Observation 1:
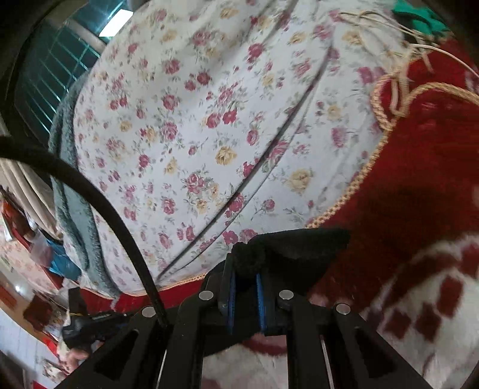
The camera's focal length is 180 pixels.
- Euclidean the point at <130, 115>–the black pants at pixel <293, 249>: 337 mm
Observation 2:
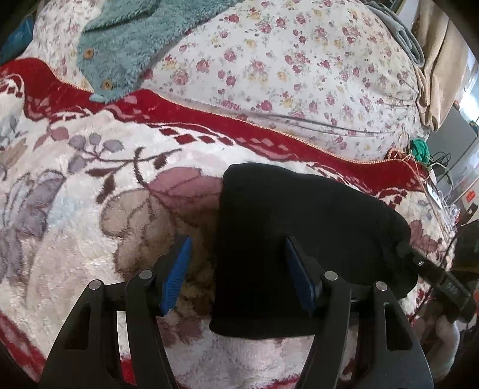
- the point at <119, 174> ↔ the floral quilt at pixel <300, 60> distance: 439 mm
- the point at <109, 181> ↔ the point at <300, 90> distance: 406 mm
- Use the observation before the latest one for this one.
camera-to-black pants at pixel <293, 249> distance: 109 mm
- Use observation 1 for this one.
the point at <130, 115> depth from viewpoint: 256 mm
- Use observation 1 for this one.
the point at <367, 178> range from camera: 149 mm
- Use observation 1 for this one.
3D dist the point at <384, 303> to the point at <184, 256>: 280 mm
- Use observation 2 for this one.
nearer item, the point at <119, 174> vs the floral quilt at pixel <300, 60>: the point at <119, 174>
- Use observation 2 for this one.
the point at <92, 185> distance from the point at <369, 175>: 621 mm
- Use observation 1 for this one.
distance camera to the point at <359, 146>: 156 mm
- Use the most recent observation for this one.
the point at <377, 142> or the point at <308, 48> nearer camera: the point at <308, 48>
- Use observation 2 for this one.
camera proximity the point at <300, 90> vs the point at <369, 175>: the point at <300, 90>
